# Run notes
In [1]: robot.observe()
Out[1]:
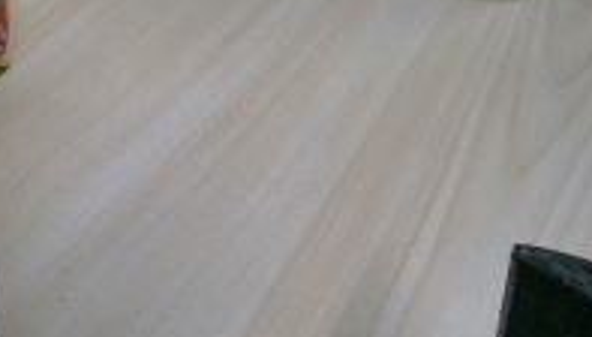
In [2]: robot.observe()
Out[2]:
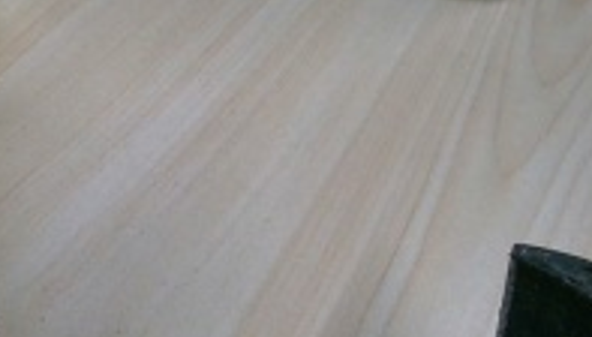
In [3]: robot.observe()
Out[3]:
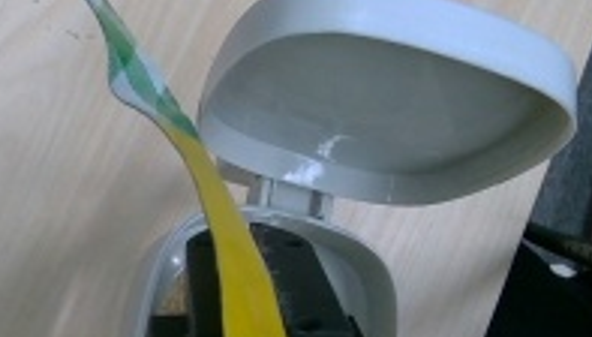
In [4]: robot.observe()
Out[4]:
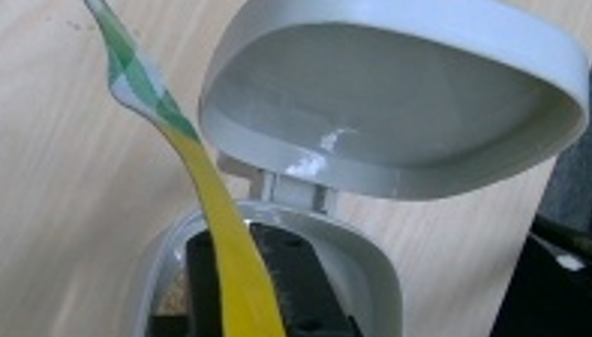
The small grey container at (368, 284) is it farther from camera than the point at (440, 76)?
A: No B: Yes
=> B
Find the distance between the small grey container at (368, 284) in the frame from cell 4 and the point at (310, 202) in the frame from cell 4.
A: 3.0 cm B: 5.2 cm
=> A
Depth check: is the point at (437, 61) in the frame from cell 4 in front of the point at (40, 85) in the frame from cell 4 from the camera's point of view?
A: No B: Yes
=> B
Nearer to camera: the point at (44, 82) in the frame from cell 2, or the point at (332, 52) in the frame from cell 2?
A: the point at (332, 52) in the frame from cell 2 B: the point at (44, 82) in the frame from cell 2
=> B
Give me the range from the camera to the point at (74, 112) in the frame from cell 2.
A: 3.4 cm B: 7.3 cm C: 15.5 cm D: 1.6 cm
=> C
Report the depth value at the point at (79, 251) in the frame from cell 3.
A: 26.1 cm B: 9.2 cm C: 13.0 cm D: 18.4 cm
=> A
